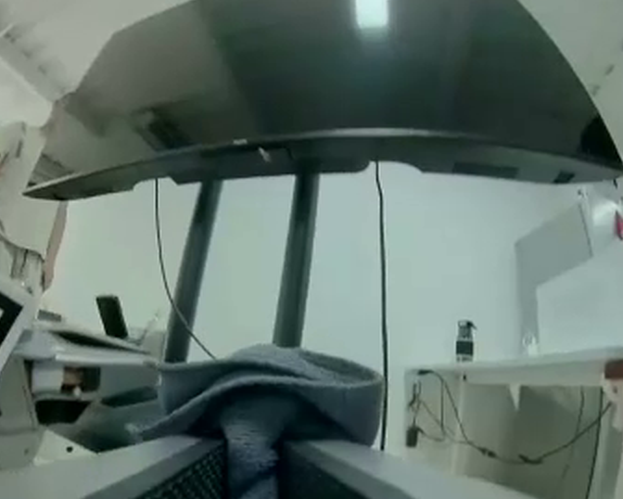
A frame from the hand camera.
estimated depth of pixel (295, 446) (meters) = 0.081
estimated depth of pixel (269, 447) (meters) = 0.083
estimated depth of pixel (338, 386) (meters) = 0.093
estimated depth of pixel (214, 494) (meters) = 0.071
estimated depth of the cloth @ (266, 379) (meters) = 0.089
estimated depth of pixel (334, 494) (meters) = 0.059
